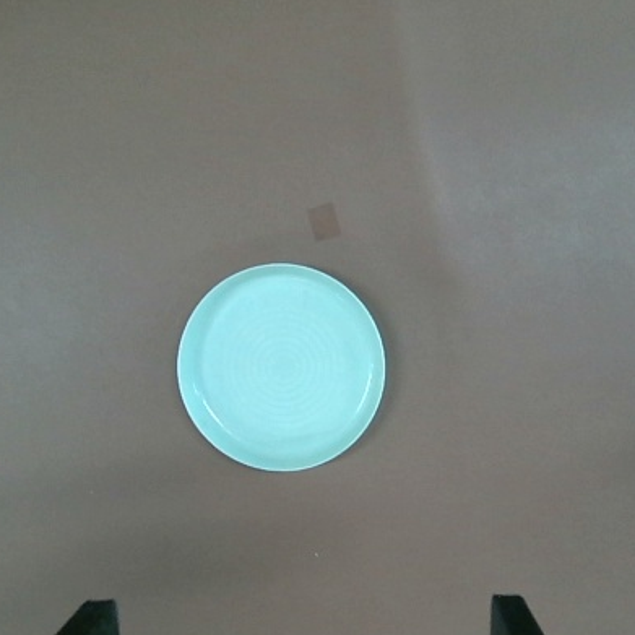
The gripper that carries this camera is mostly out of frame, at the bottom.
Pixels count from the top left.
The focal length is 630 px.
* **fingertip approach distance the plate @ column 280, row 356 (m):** 0.414
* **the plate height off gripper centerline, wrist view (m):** 0.039 up
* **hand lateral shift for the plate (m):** 0.052 to the left
